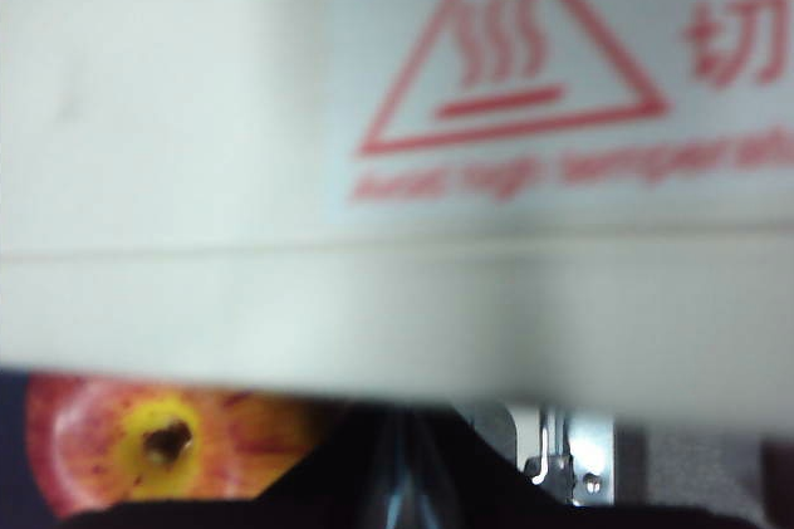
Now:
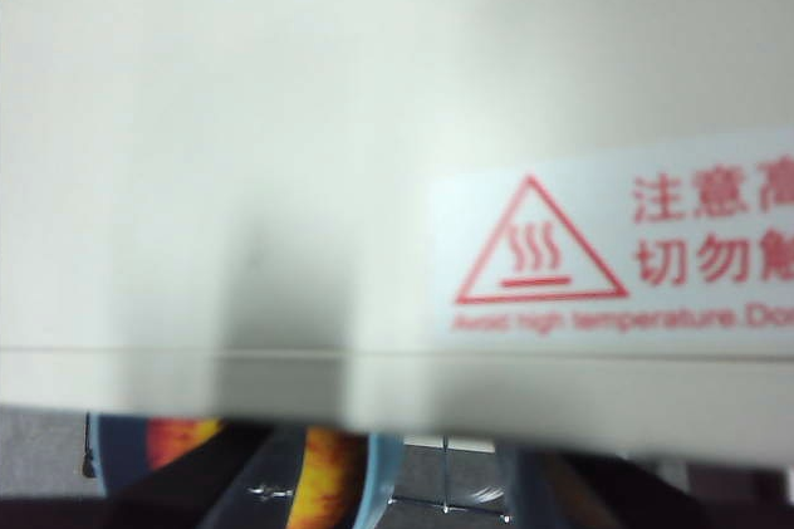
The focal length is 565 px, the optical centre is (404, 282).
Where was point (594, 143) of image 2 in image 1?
out of view
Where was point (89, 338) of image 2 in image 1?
out of view
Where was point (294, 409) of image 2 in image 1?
moved
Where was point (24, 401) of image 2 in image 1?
out of view
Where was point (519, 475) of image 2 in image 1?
on the gripper
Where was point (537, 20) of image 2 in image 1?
out of view
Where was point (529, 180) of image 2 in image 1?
out of view
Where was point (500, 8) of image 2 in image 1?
out of view
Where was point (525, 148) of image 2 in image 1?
out of view
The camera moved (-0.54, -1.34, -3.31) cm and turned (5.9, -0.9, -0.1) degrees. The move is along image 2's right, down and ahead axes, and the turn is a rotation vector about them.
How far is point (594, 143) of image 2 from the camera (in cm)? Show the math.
Same point in image 1: out of view, so can't triangulate
Estimated depth: about 6.8 cm
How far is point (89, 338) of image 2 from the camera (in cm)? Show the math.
Same point in image 1: out of view, so can't triangulate
Estimated depth: about 10.2 cm
